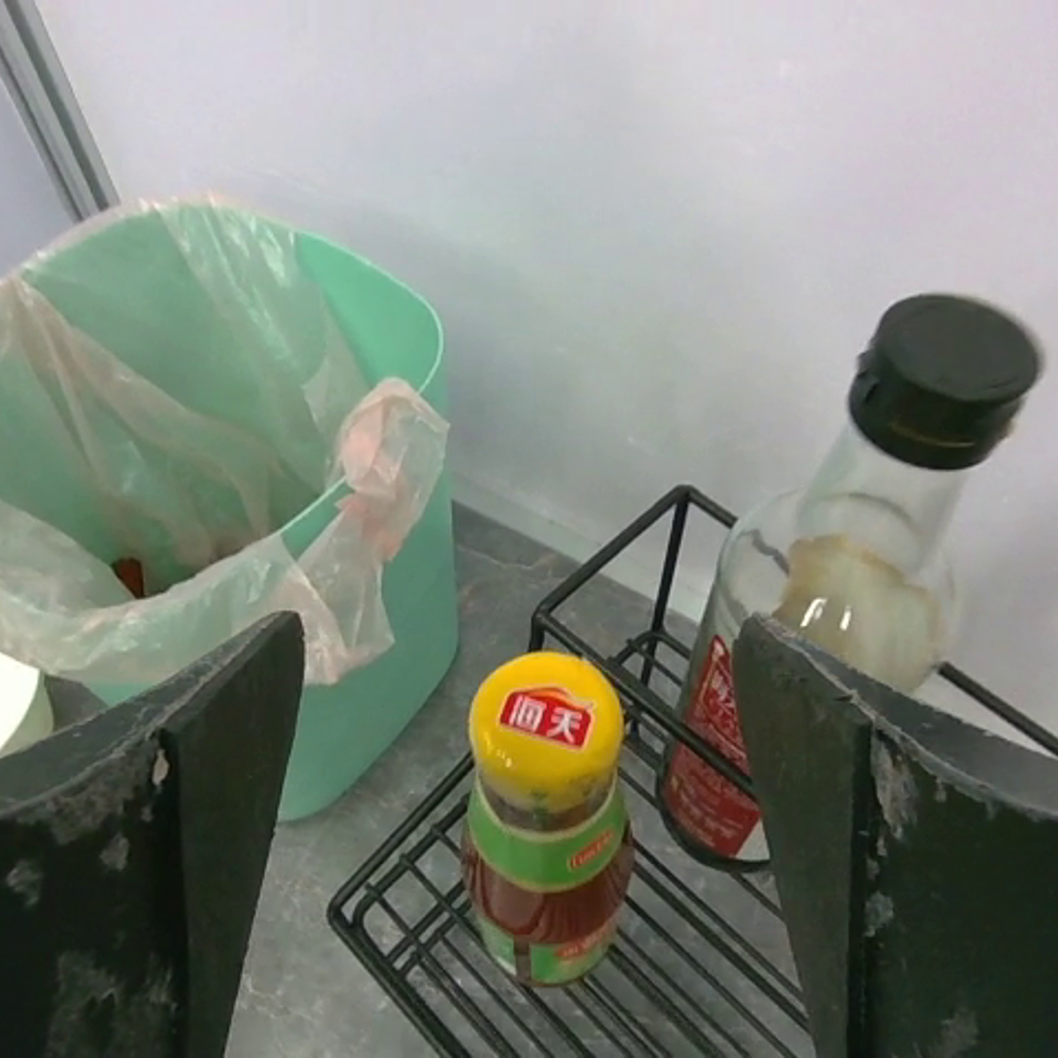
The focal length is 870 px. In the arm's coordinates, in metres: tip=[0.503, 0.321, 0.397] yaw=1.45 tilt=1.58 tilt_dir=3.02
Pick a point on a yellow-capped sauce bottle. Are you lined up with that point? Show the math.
Yellow-capped sauce bottle: at (547, 849)
Spot straight below the gripper: (516, 743)
Error right in the image ≈ 0.007 m
Error up in the image ≈ -0.008 m
Image right, in the arm's axes = (cos(yaw), sin(yaw)) = (cos(1.45), sin(1.45)) = (0.121, 0.993)
Image up, in the arm's axes = (-sin(yaw), cos(yaw)) = (-0.993, 0.121)
Move = error right · image right + error up · image up = 0.007 · (0.121, 0.993) + (-0.008) · (-0.993, 0.121) = (0.009, 0.006) m
Target = tip + move = (0.503, 0.321) + (0.009, 0.006) = (0.512, 0.327) m
Distance to move = √(0.009² + 0.006²) = 0.011 m
Lined up (within 0.02 m)? 0.011 < 0.02, so yes
